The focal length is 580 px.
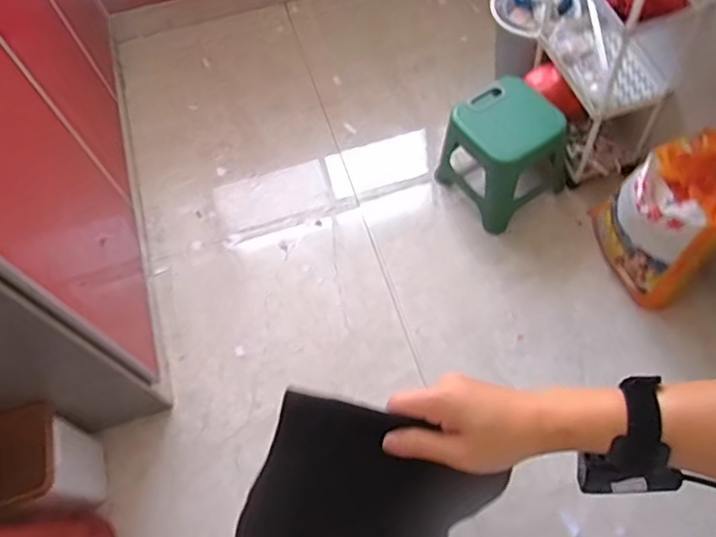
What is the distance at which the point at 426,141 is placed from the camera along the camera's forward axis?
5.652 feet

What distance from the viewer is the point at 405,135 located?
174.6 centimetres

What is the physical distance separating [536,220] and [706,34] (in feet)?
1.887

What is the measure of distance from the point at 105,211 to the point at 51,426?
665 mm

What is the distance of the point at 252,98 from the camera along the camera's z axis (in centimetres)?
189.2

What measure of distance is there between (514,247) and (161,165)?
1035 millimetres

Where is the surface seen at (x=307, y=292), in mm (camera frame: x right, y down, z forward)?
(-123, 62, 1534)

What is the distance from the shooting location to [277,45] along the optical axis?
2.003 m

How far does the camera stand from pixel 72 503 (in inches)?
47.20

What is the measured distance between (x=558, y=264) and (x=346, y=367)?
61.3 centimetres

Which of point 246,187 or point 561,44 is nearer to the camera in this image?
point 561,44

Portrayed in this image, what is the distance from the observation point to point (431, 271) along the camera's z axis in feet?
4.941

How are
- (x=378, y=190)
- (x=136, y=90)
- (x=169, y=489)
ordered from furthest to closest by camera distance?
(x=136, y=90)
(x=378, y=190)
(x=169, y=489)

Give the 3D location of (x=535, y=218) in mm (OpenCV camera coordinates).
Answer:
(485, -135, 1534)

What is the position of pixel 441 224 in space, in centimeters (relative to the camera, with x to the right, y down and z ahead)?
(23.2, -11.8, 155.5)

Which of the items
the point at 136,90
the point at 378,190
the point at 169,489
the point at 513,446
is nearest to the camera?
the point at 513,446

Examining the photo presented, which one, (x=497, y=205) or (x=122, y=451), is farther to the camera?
(x=497, y=205)

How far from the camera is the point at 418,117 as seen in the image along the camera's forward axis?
5.799ft

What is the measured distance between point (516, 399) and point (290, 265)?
1226 millimetres

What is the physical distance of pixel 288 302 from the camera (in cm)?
152.5

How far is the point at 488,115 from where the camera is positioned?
4.705 ft

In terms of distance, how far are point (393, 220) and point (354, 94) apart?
1.646ft
